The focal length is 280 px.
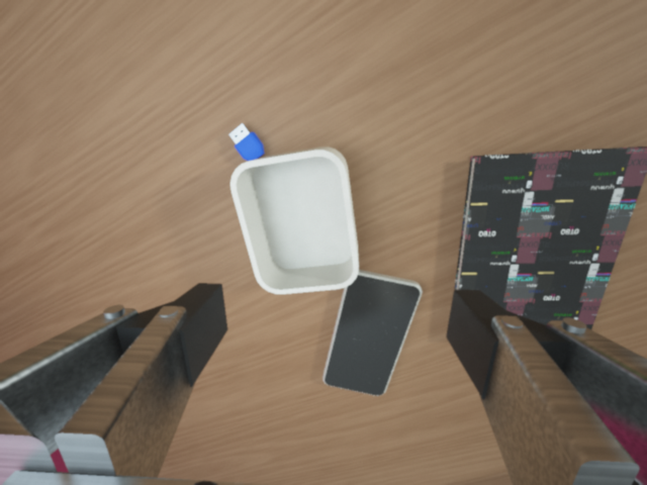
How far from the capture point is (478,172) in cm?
20.9

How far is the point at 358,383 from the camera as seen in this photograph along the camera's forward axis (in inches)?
11.84

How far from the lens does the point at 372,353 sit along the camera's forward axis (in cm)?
28.4

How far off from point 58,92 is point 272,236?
206 millimetres

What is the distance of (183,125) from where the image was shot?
0.745ft

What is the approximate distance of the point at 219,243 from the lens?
0.864 feet

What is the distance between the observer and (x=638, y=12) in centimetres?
17.5

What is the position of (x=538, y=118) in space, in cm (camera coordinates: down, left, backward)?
(-8.9, -15.4, -20.1)

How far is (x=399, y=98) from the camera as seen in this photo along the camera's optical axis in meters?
0.205

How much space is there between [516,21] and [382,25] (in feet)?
0.280

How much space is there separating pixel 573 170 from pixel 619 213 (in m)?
0.052

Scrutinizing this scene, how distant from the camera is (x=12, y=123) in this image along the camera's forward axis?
0.240m

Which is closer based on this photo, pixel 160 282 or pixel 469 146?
pixel 469 146

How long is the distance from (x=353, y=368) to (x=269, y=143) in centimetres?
23.4

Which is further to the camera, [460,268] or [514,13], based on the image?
[460,268]

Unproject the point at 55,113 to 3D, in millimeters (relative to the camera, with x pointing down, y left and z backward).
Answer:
(-107, 223, -233)

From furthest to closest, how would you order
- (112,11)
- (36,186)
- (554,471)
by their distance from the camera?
(36,186) → (112,11) → (554,471)

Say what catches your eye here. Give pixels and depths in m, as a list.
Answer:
- phone [370, 331]: 0.274 m
- plug [247, 143]: 0.219 m
- book [548, 228]: 0.220 m
- tray [298, 220]: 0.244 m
